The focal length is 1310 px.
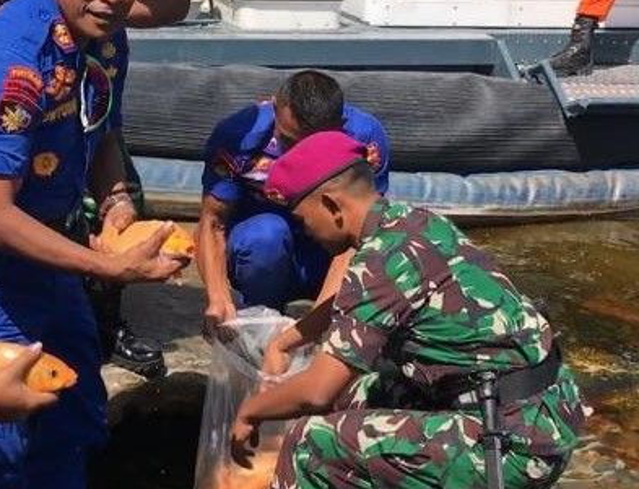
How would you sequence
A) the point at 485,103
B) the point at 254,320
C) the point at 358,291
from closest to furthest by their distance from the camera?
the point at 358,291, the point at 254,320, the point at 485,103

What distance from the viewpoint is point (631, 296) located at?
18.9ft

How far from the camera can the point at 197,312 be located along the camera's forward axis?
4.99m

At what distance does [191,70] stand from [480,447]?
356cm

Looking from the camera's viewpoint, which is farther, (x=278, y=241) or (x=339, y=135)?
(x=278, y=241)

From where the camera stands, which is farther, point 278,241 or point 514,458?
point 278,241

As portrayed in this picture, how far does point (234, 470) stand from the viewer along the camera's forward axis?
12.0ft

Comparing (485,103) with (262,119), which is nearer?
(262,119)

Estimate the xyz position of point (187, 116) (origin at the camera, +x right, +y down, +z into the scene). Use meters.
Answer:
(-0.63, -0.61, 6.20)

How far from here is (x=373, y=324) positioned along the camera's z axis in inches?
118

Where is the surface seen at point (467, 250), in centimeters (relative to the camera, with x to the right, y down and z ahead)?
(35, 2, 314)

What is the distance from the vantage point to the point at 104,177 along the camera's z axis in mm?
3460

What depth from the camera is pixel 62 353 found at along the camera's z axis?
10.2 ft

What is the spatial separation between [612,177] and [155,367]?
3293 millimetres

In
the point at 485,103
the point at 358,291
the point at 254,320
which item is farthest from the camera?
the point at 485,103

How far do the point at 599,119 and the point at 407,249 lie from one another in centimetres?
396

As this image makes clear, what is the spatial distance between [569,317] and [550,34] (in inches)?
82.7

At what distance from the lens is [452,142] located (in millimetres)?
6508

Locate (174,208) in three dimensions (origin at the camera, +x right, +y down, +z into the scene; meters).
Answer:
(-0.69, -0.17, 6.21)

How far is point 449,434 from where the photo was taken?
313cm

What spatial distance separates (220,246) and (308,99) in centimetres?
63

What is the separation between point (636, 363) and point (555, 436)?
2.00 metres

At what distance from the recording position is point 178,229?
3.01 m
